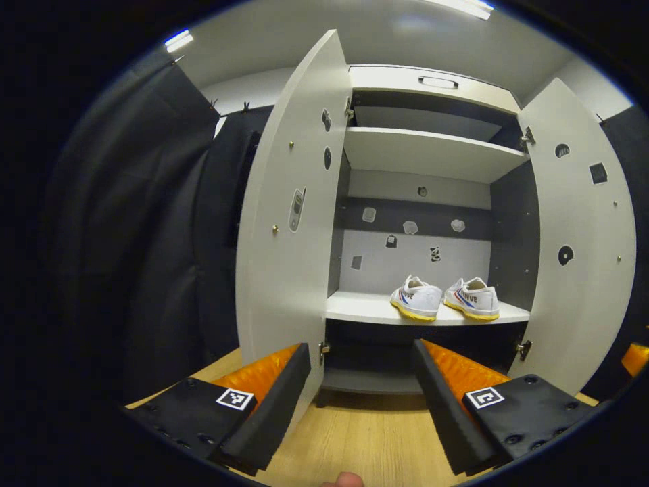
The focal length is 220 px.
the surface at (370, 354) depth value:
54.7cm.
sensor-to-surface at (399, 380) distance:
39.8cm.
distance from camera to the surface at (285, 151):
19.5cm.
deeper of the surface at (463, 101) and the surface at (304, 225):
The surface at (463, 101).
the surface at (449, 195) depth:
61.0cm.
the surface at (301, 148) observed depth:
23.1cm.
